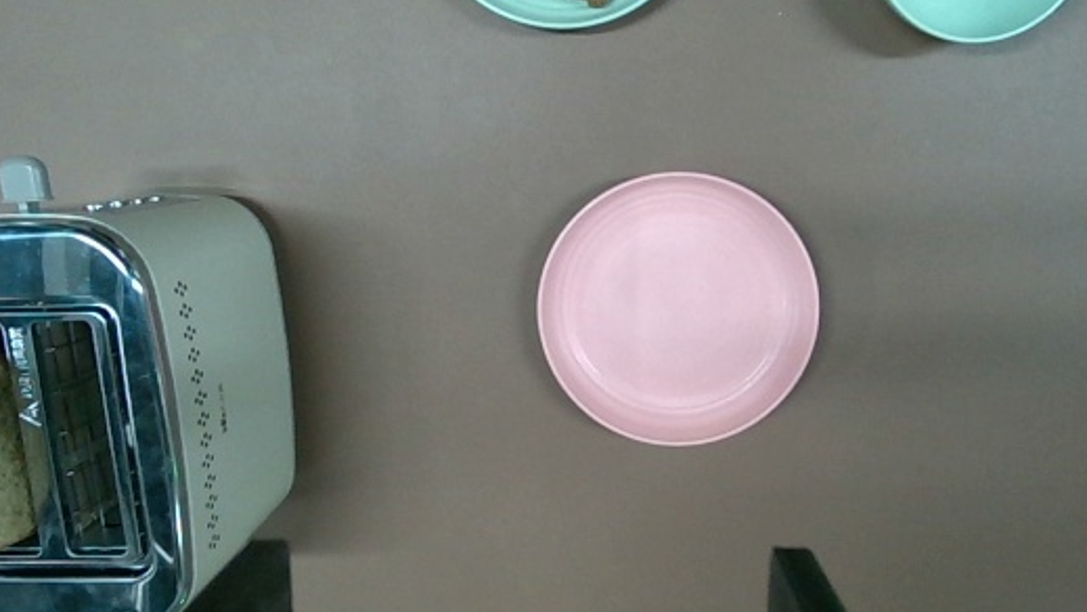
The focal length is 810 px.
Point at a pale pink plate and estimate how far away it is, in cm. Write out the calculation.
Pixel: (679, 309)
Edges: (537, 309), (819, 309)
Size in the image = 819 - 537 = 282 px
Physical size ≈ 20.4 cm
Depth = focal length × physical size / size in the image = 810 × 20.4 / 282 = 58.6 cm
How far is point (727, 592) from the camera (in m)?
0.637
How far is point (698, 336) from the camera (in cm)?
60.0
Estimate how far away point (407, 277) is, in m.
0.607
